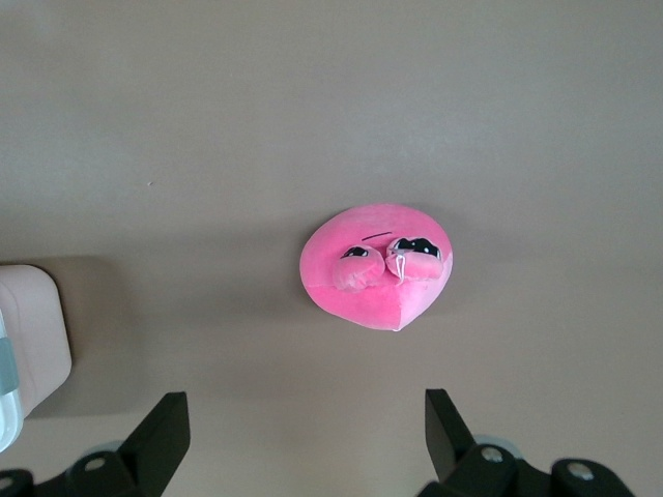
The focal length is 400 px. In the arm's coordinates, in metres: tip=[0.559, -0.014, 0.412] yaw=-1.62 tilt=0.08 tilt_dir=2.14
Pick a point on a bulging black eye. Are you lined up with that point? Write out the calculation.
Bulging black eye: at (355, 253)
Going straight down, the gripper lands at: (335, 272)
Gap right in the image ≈ 0.020 m
Gap up in the image ≈ 0.019 m
Image right, in the arm's axes = (cos(yaw), sin(yaw)) = (cos(-1.62), sin(-1.62)) = (-0.049, -0.999)
Image up, in the arm's axes = (-sin(yaw), cos(yaw)) = (0.999, -0.049)
Move = gap right × image right + gap up × image up = 0.020 × (-0.049, -0.999) + 0.019 × (0.999, -0.049) = (0.018, -0.021) m
Goal = tip + move = (0.559, -0.014) + (0.018, -0.021) = (0.577, -0.035) m
Length of the move = √(0.018² + (-0.021)²) = 0.028 m
Lined up (within 0.02 m)? 0.028 ≥ 0.02, so no
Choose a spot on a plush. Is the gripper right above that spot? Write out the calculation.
Plush: at (376, 264)
Going straight down, the gripper lands at: (335, 272)
Gap right in the image ≈ 0.040 m
Gap up in the image ≈ 0.010 m
Image right, in the arm's axes = (cos(yaw), sin(yaw)) = (cos(-1.62), sin(-1.62)) = (-0.049, -0.999)
Image up, in the arm's axes = (-sin(yaw), cos(yaw)) = (0.999, -0.049)
Move = gap right × image right + gap up × image up = 0.040 × (-0.049, -0.999) + 0.010 × (0.999, -0.049) = (0.008, -0.040) m
Goal = tip + move = (0.559, -0.014) + (0.008, -0.040) = (0.567, -0.054) m
Length of the move = √(0.008² + (-0.040)²) = 0.041 m
Lined up (within 0.02 m)? 0.041 ≥ 0.02, so no
